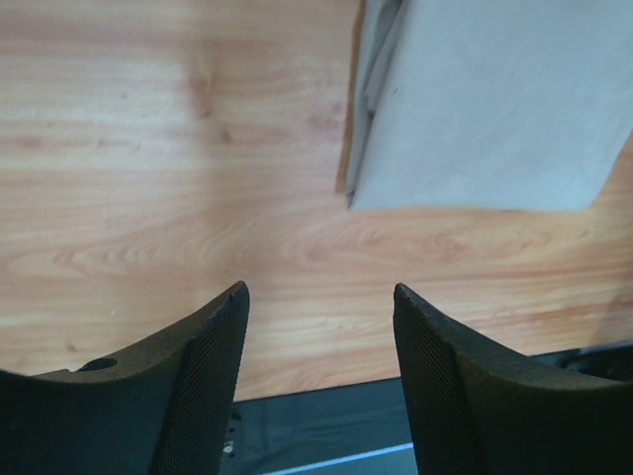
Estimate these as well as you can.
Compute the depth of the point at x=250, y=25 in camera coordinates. ~9.0 inches
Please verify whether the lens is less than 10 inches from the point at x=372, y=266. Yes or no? no
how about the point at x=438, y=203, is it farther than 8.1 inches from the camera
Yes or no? yes
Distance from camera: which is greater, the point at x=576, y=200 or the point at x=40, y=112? the point at x=576, y=200
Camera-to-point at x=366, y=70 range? ~10.1 inches
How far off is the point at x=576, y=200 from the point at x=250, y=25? ~12.0 inches
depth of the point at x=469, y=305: ~15.7 inches
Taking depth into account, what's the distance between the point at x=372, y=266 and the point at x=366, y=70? ~6.3 inches
